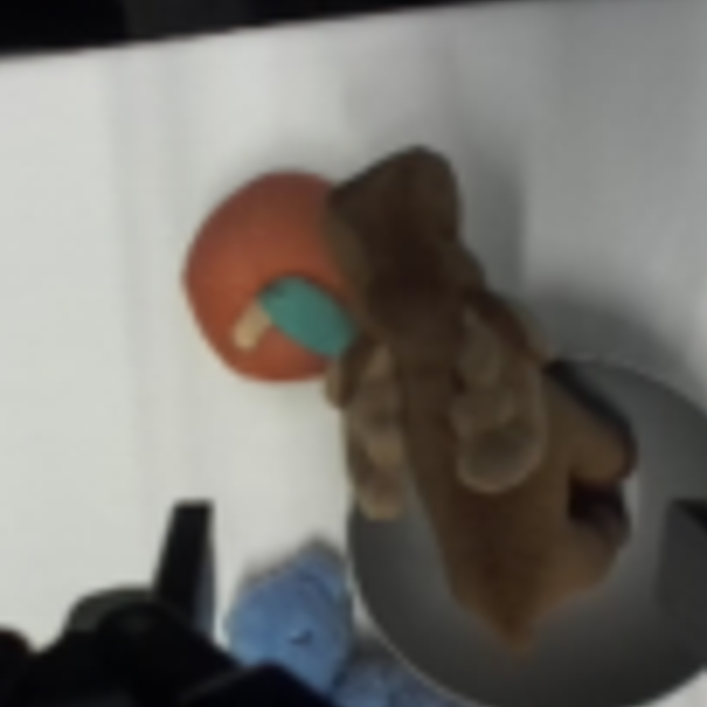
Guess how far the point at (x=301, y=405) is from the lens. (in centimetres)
43.3 centimetres
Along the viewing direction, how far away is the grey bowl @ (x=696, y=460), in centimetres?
37.4 centimetres
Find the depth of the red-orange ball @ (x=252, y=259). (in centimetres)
35.6 centimetres
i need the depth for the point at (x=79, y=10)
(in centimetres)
115.4 centimetres
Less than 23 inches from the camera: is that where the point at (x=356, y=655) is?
yes
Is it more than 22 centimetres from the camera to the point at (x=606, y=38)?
yes
